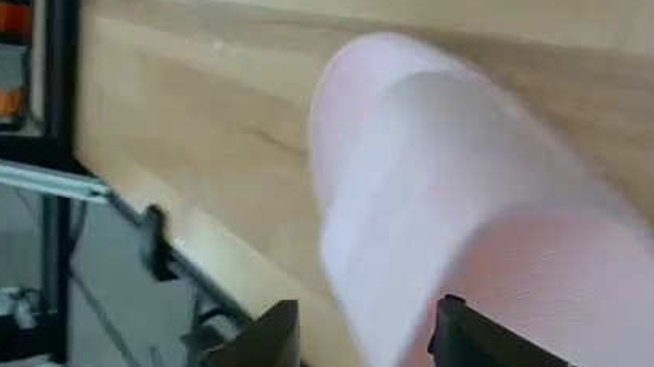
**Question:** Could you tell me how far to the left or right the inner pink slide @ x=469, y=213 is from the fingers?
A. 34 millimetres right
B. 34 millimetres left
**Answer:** A

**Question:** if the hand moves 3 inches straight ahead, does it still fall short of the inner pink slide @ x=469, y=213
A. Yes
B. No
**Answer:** B

